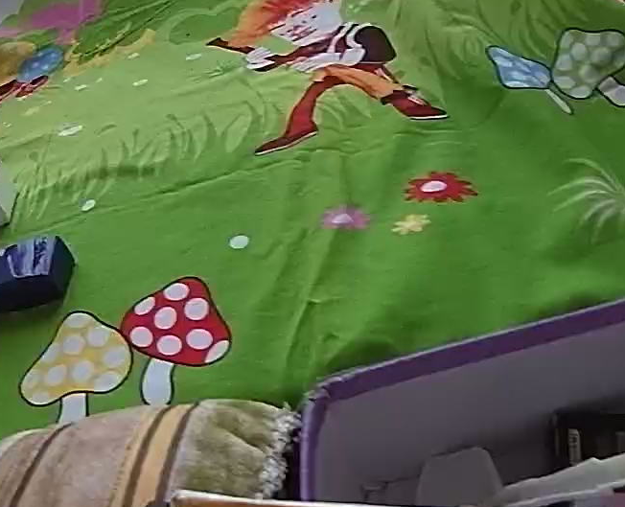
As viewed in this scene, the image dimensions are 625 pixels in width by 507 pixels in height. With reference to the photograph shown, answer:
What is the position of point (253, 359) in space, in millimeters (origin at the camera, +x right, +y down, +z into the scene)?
(-25, 45, 249)

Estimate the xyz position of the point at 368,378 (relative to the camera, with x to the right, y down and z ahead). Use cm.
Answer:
(2.1, 4.8, 22.3)

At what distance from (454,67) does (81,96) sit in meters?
0.33

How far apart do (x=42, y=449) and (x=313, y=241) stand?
6.49 inches

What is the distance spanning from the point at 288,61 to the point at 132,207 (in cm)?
18.1

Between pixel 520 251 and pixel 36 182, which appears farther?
pixel 36 182

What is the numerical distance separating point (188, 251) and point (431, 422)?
153 millimetres

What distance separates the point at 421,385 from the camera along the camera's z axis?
0.760 ft

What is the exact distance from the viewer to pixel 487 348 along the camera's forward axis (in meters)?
0.22

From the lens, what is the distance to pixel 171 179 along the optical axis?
36.1cm

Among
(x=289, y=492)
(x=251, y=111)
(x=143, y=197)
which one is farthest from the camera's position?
(x=251, y=111)

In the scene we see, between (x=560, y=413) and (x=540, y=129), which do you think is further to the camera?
(x=540, y=129)

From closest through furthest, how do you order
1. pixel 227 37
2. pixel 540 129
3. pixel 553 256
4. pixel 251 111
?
pixel 553 256, pixel 540 129, pixel 251 111, pixel 227 37

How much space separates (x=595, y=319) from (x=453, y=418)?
0.08m

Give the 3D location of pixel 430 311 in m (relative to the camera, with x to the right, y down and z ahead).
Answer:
(0.049, 0.024, 0.241)

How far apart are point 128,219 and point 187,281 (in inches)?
3.00

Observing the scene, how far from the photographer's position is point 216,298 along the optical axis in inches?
11.02

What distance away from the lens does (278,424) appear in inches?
8.69

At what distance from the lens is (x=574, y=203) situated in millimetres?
265

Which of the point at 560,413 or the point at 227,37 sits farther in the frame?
the point at 227,37

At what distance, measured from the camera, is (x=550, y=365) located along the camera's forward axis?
0.24 m

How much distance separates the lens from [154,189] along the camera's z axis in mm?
358

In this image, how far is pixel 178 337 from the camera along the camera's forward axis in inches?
10.54
